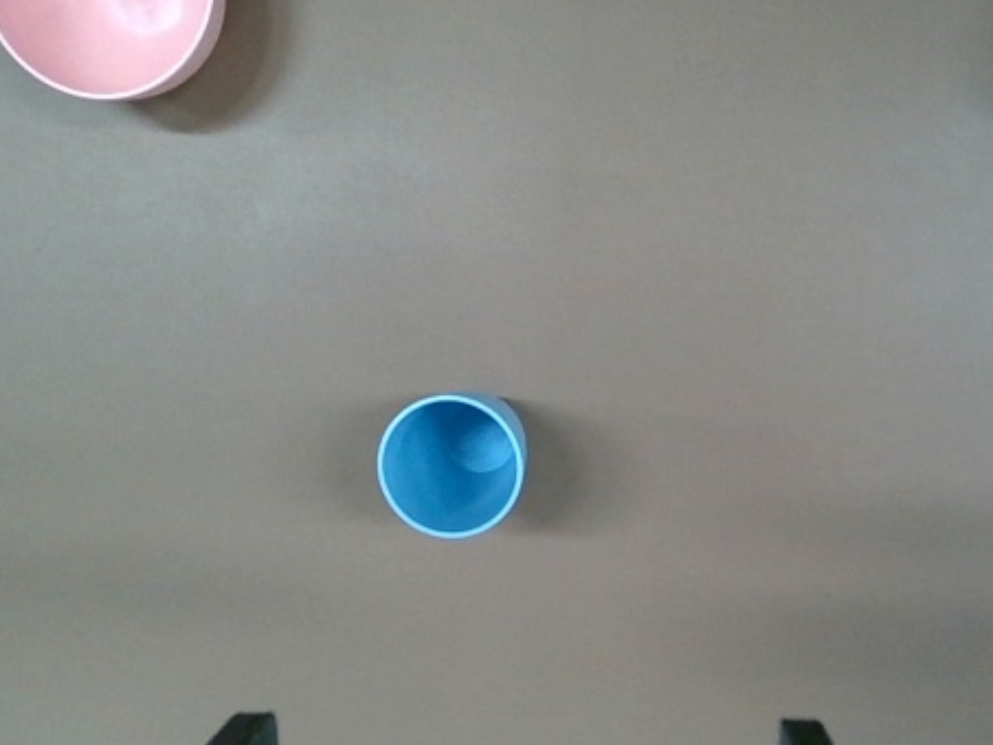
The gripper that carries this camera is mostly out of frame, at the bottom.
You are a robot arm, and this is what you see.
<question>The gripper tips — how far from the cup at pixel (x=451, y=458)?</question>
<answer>40.9 cm</answer>
